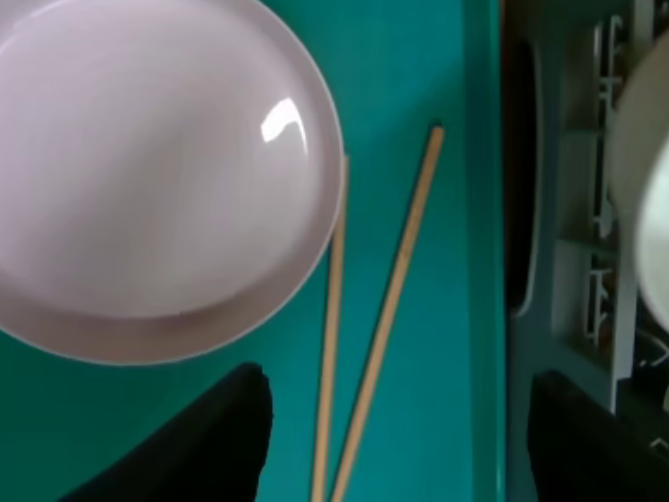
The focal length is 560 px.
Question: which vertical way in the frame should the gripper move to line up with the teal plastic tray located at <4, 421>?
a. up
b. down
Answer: b

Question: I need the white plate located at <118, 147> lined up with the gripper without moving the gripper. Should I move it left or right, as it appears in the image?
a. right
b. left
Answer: a

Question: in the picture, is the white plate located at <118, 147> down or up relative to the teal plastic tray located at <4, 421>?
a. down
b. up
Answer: b

